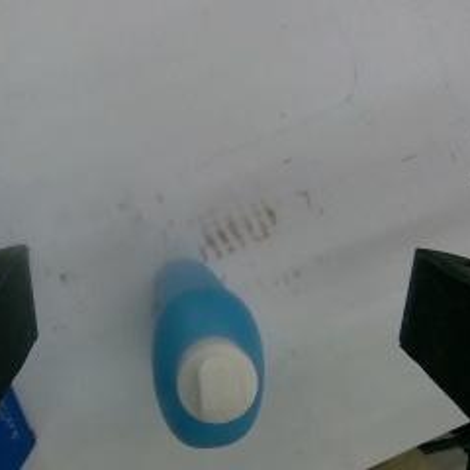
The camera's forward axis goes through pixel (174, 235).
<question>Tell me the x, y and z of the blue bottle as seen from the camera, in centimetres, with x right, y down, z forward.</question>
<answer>[1.3, 4.3, 18.0]</answer>
